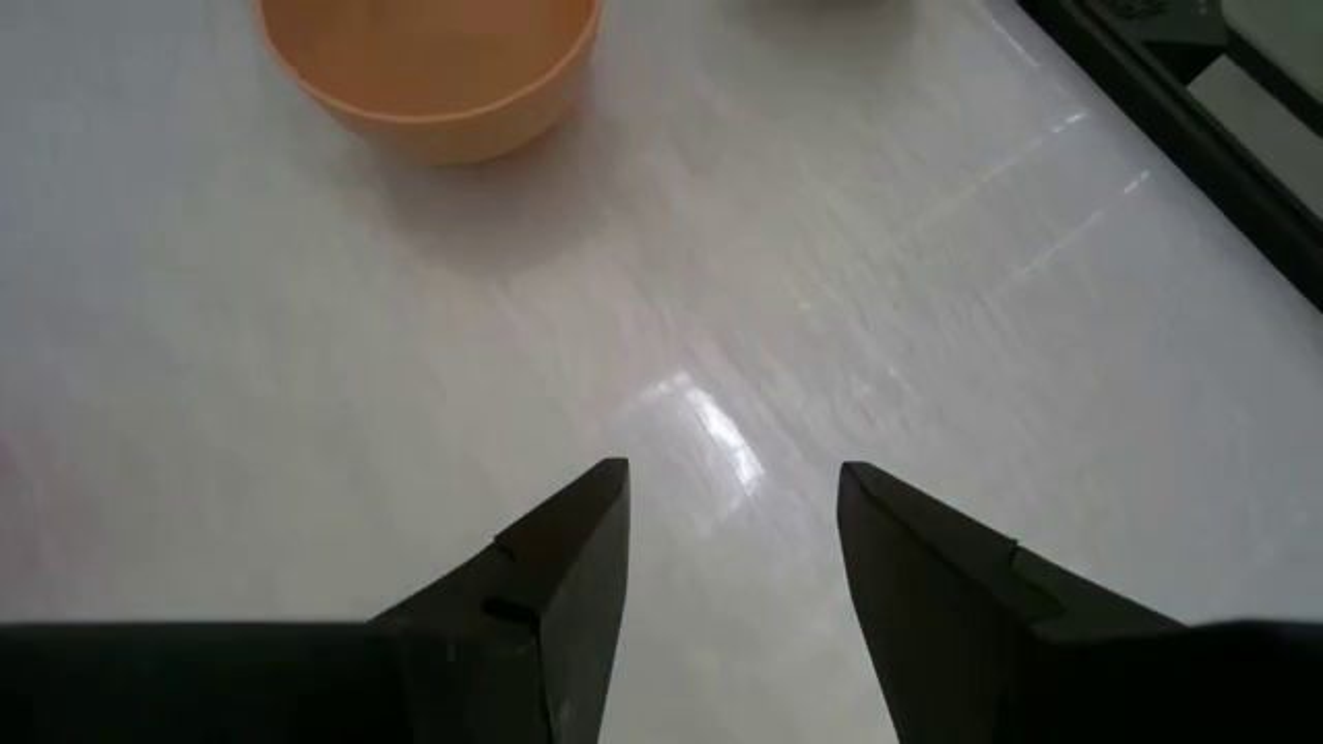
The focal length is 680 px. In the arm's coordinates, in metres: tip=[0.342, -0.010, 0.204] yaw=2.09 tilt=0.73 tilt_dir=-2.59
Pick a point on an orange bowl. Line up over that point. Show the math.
Orange bowl: at (447, 75)
Spot straight below the gripper: (708, 582)
Gap right in the picture ≈ -0.127 m
Gap up in the picture ≈ 0.241 m
Picture right, in the arm's axes = (cos(yaw), sin(yaw)) = (cos(2.09), sin(2.09)) = (-0.496, 0.868)
Picture up, in the arm's axes = (-sin(yaw), cos(yaw)) = (-0.868, -0.496)
Move = gap right × picture right + gap up × picture up = -0.127 × (-0.496, 0.868) + 0.241 × (-0.868, -0.496) = (-0.146, -0.230) m
Target = tip + move = (0.342, -0.010) + (-0.146, -0.230) = (0.196, -0.240) m
Length of the move = √((-0.146)² + (-0.230)²) = 0.272 m
Lined up before moving (within 0.02 m)? 0.272 ≥ 0.02, so no
